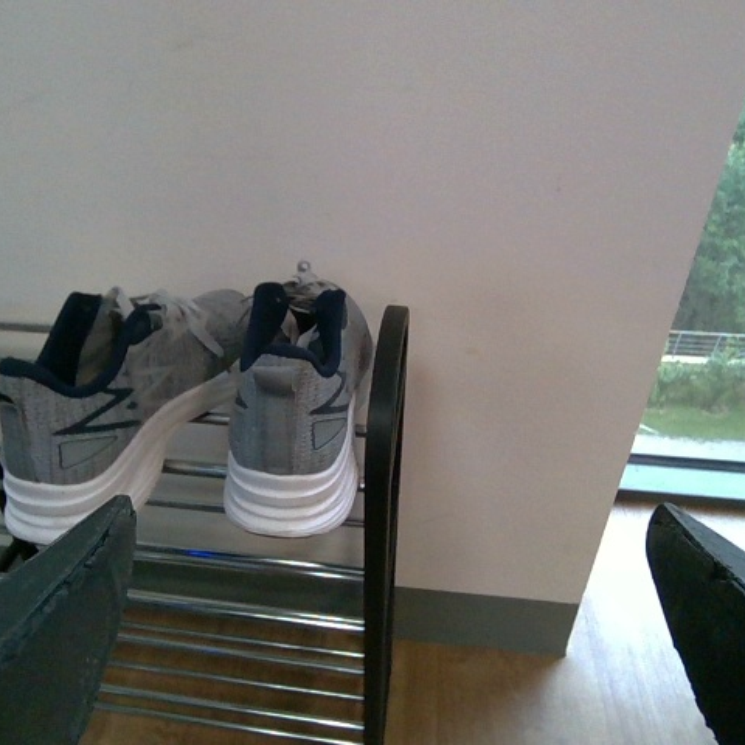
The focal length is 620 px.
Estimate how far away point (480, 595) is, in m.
0.798
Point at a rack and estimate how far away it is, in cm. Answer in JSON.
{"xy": [253, 637], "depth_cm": 87.6}
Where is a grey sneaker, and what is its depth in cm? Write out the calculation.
Position in the image: (126, 368)
Endpoints: (2, 420), (206, 410)
Apparent size = √((206 - 2)² + (420 - 410)²) = 204 px
Actual size ≈ 13.1 cm
Depth = focal length · actual size / apparent size = 620 · 13.1 / 204 = 39.8 cm
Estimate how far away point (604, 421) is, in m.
0.617
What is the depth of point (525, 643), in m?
0.855
